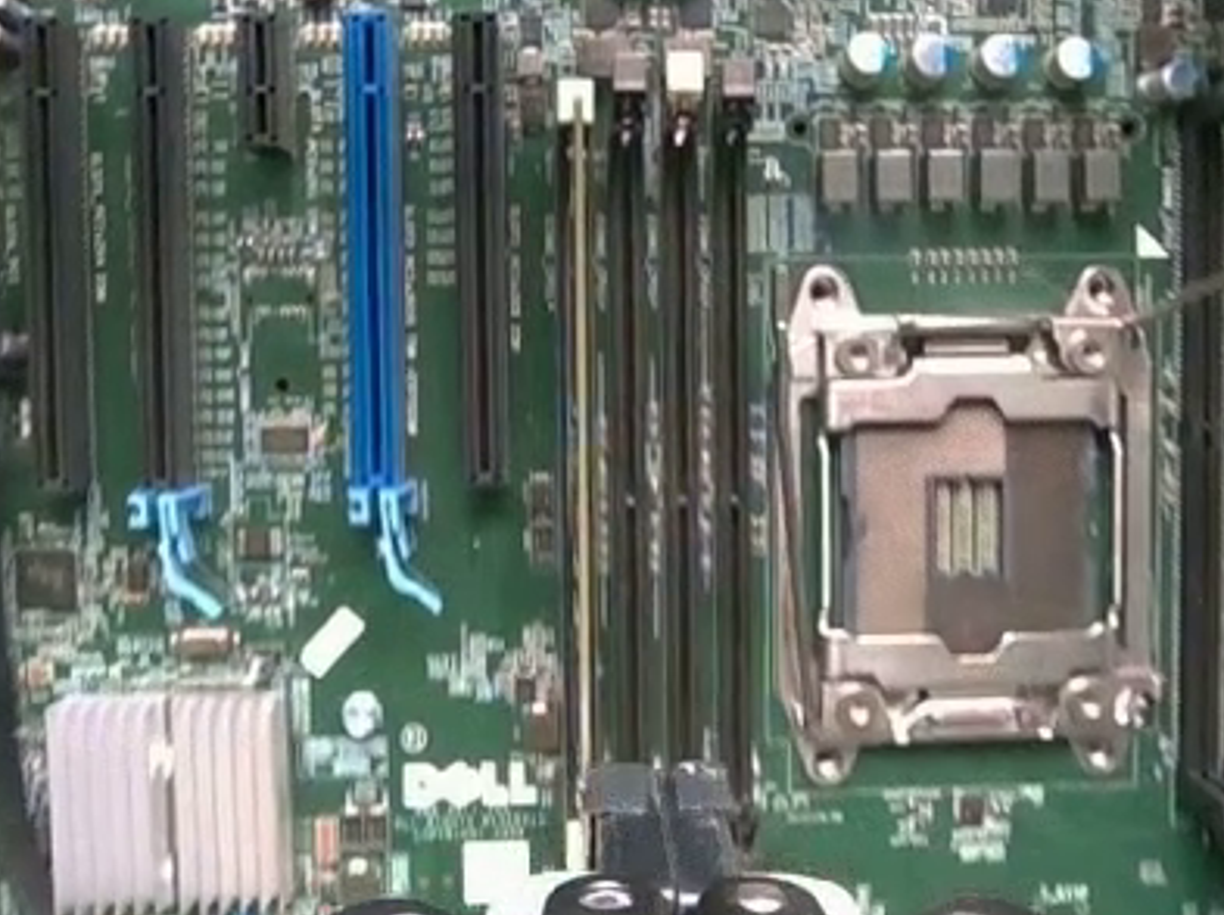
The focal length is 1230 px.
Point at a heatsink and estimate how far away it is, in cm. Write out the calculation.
Position in the image: (172, 782)
Opposite edges: (51, 808), (288, 800)
Size in pixels = √((288 − 51)² + (808 − 800)²) = 237 px
True size ≈ 4.5 cm
Distance = focal length × true size ÷ size in pixels = 1230 × 4.5 ÷ 237 = 23.4 cm
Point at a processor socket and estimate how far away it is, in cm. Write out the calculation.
Position in the image: (967, 455)
Opposite edges: (961, 319), (969, 742)
Size in pixels = √((969 − 961)² + (742 − 319)²) = 423 px
True size ≈ 8.3 cm
Distance = focal length × true size ÷ size in pixels = 1230 × 8.3 ÷ 423 = 24.1 cm
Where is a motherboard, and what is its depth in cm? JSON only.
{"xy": [484, 303], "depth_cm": 23.6}
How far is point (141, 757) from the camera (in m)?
0.231
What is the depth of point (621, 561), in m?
0.240
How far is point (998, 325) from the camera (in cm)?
24.0
